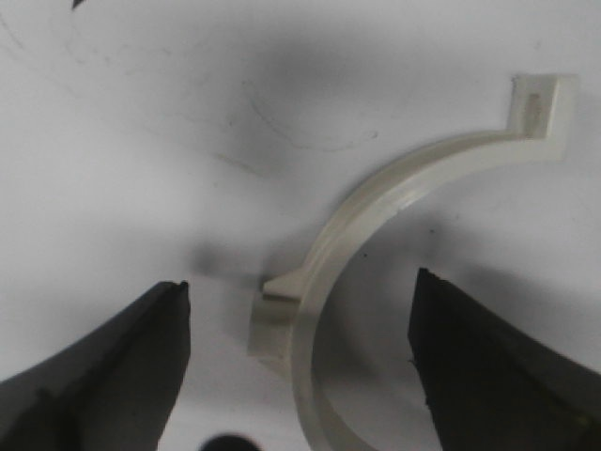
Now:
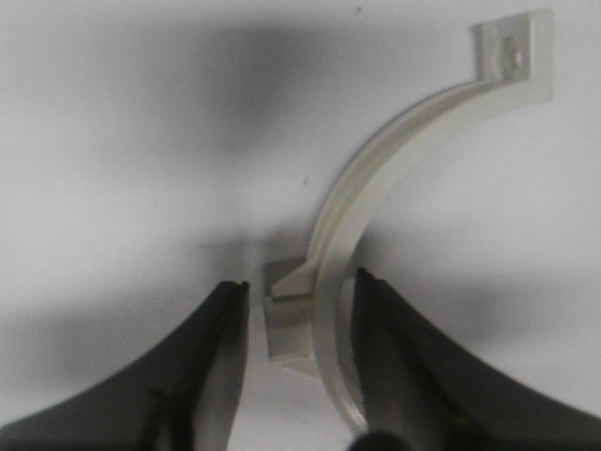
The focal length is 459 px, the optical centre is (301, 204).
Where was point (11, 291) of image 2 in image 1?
out of view
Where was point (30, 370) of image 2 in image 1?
out of view
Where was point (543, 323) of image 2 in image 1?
out of view
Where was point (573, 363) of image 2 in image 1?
out of view
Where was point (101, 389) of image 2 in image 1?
on the gripper
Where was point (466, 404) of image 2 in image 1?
on the gripper
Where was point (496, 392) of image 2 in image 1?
on the gripper
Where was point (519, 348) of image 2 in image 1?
out of view
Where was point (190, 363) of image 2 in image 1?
on the gripper
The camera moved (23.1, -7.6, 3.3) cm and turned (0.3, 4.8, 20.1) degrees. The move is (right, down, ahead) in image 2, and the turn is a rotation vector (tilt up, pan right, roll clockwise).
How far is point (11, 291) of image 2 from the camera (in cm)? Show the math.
Match in image 1: out of view, so can't triangulate
Depth ≈ 12.4 cm
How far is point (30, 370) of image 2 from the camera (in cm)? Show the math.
Match in image 1: out of view, so can't triangulate
Depth ≈ 12.8 cm
